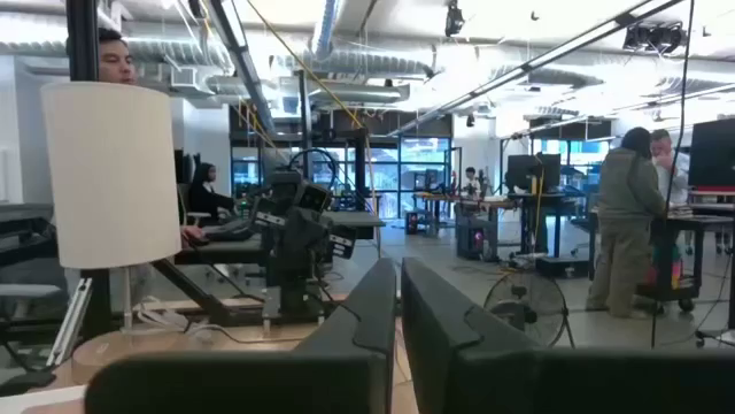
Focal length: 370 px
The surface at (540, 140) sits 5.59 metres from the camera.
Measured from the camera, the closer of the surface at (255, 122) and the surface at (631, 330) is the surface at (631, 330).
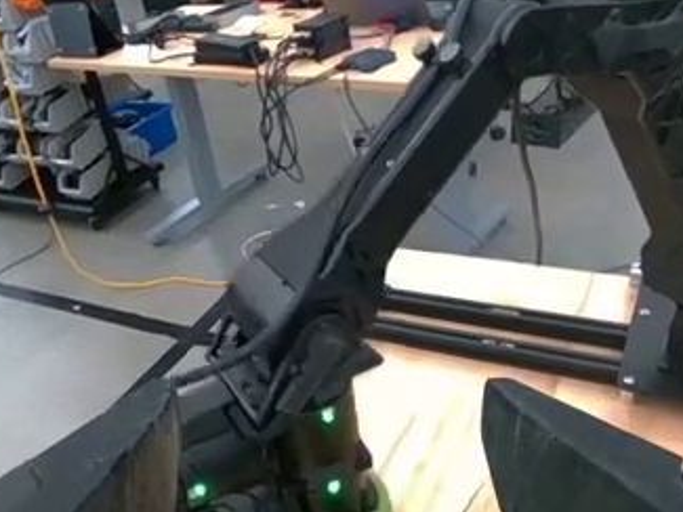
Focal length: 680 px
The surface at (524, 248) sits 2.46 metres from the camera.
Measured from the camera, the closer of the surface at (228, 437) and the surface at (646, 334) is the surface at (228, 437).
